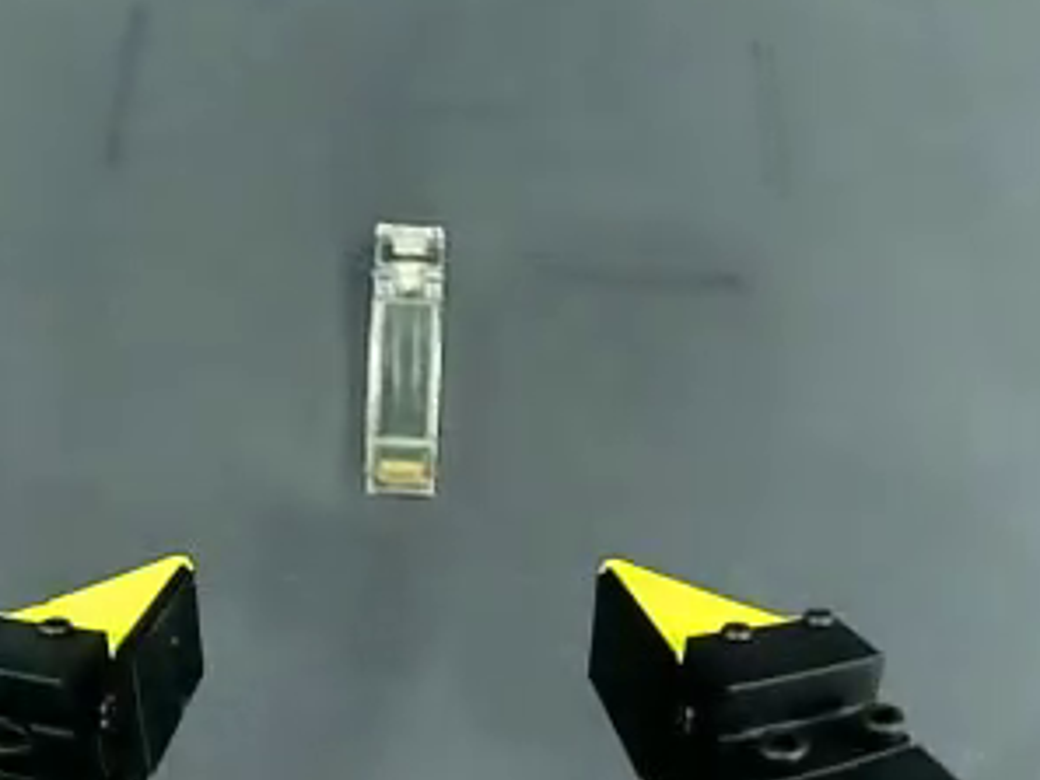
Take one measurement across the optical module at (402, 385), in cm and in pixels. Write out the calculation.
Real size ≈ 5.8 cm
Edges: (398, 494), (410, 225)
Apparent size = √((410 - 398)² + (494 - 225)²) = 269 px
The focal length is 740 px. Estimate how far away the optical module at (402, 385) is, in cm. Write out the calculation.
Distance = focal length · real size / apparent size = 740 · 5.8 / 269 = 16.0 cm
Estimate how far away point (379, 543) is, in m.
0.15
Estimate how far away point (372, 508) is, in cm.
15.5
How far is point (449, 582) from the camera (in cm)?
15.4
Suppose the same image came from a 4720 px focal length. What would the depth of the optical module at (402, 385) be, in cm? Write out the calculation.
Distance = focal length · real size / apparent size = 4720 · 5.8 / 269 = 101.8 cm
